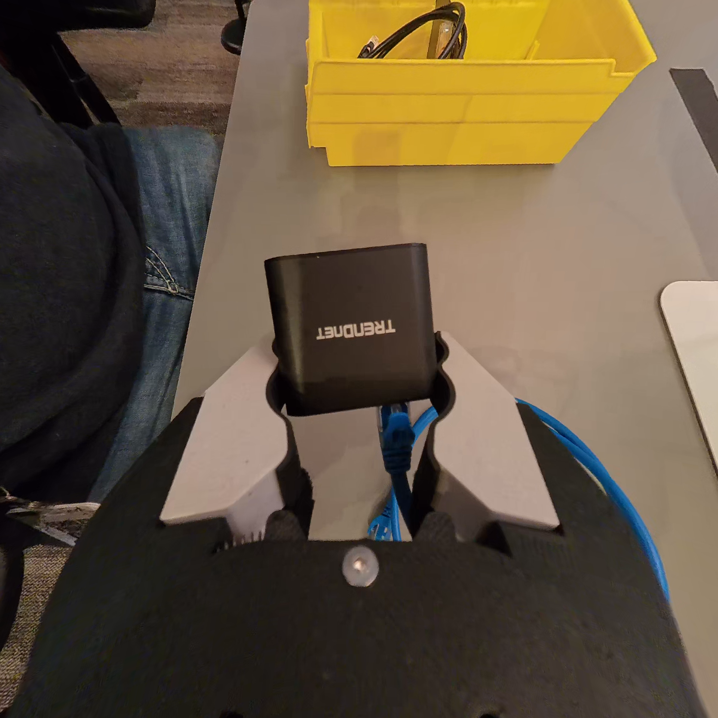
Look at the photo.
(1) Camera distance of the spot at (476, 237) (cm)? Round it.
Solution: 32cm
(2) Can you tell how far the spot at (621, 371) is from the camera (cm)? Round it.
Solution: 27cm
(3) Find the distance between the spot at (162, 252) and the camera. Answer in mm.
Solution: 302mm
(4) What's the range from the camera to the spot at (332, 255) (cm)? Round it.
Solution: 9cm
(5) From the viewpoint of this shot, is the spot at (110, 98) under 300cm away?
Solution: yes
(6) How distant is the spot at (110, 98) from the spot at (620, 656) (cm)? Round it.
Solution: 213cm
